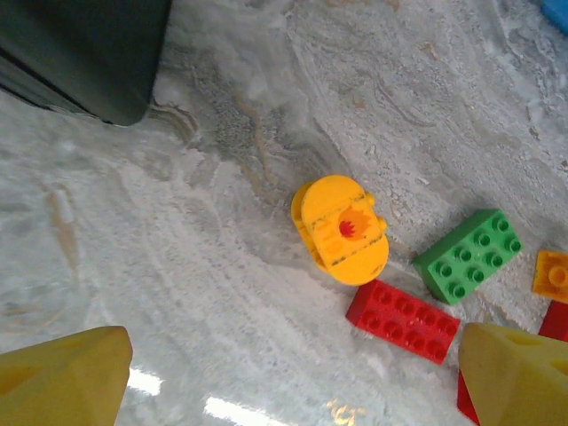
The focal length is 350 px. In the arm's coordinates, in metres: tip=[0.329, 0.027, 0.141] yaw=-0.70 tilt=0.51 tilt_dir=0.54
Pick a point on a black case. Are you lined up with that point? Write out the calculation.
Black case: pixel (83, 57)
Spot straight below the gripper: (257, 277)
Offset right in the picture ≈ -0.064 m
Offset up in the picture ≈ 0.087 m
Picture right, in the arm's axes = (cos(yaw), sin(yaw)) = (cos(-0.70), sin(-0.70)) = (0.765, -0.644)
Picture up, in the arm's axes = (-sin(yaw), cos(yaw)) = (0.644, 0.765)
Move = offset right · picture right + offset up · picture up = -0.064 · (0.765, -0.644) + 0.087 · (0.644, 0.765) = (0.007, 0.108) m
Target = tip + move = (0.329, 0.027) + (0.007, 0.108) = (0.336, 0.135) m
Length of the move = √(0.007² + 0.108²) = 0.108 m
Lined up (within 0.02 m)? 0.108 ≥ 0.02, so no
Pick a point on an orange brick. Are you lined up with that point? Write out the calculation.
Orange brick: pixel (551, 277)
Spot straight below the gripper: (257, 277)
Offset right in the picture ≈ 0.201 m
Offset up in the picture ≈ -0.004 m
Picture right, in the arm's axes = (cos(yaw), sin(yaw)) = (cos(-0.70), sin(-0.70)) = (0.765, -0.644)
Picture up, in the arm's axes = (-sin(yaw), cos(yaw)) = (0.644, 0.765)
Move = offset right · picture right + offset up · picture up = 0.201 · (0.765, -0.644) + (-0.004) · (0.644, 0.765) = (0.151, -0.133) m
Target = tip + move = (0.329, 0.027) + (0.151, -0.133) = (0.480, -0.106) m
Length of the move = √(0.151² + (-0.133)²) = 0.201 m
Lined up (within 0.02 m)? 0.201 ≥ 0.02, so no
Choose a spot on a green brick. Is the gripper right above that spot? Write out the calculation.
Green brick: pixel (484, 243)
Spot straight below the gripper: (257, 277)
Offset right in the picture ≈ 0.141 m
Offset up in the picture ≈ 0.021 m
Picture right, in the arm's axes = (cos(yaw), sin(yaw)) = (cos(-0.70), sin(-0.70)) = (0.765, -0.644)
Picture up, in the arm's axes = (-sin(yaw), cos(yaw)) = (0.644, 0.765)
Move = offset right · picture right + offset up · picture up = 0.141 · (0.765, -0.644) + 0.021 · (0.644, 0.765) = (0.121, -0.075) m
Target = tip + move = (0.329, 0.027) + (0.121, -0.075) = (0.450, -0.048) m
Length of the move = √(0.121² + (-0.075)²) = 0.142 m
Lined up (within 0.02 m)? 0.142 ≥ 0.02, so no
